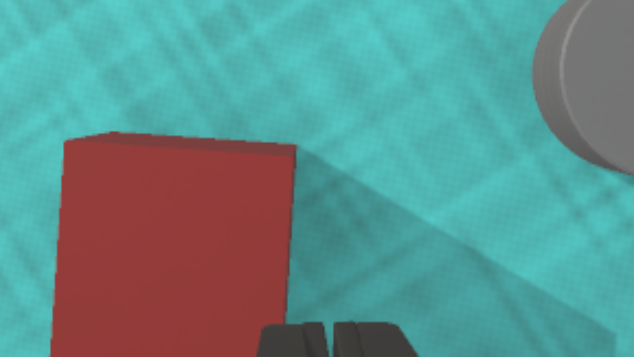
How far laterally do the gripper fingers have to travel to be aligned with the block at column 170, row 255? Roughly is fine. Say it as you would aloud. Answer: Left: twenty-one millimetres
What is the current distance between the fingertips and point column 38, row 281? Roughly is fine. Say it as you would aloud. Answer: One hundred fifty-eight millimetres
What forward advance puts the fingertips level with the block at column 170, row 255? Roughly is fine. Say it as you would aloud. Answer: Eighty-four millimetres
